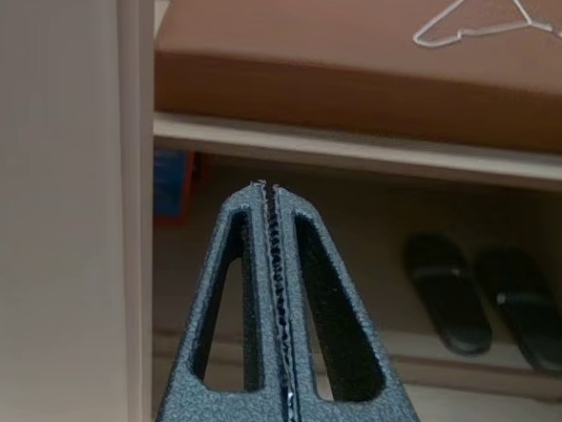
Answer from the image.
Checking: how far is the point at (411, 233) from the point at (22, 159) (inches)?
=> 35 inches
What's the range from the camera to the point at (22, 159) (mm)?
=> 500 millimetres
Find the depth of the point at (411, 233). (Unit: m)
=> 1.26 metres
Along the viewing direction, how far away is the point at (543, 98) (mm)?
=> 806 millimetres
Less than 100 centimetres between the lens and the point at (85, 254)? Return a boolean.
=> True
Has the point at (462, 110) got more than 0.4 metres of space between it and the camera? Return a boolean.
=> True
